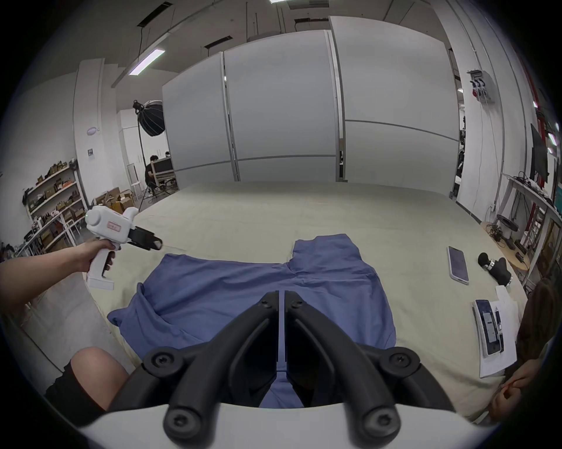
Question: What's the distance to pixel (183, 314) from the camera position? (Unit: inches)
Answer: It's roughly 11.5 in from the lens.

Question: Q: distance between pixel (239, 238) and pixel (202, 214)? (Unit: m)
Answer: Just about 0.323 m.

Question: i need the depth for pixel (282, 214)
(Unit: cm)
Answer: 65.5 cm, roughly.

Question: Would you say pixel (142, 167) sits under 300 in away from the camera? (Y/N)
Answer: Y

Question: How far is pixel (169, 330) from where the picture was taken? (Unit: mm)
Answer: Close to 253 mm.

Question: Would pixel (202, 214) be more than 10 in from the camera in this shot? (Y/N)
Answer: Y

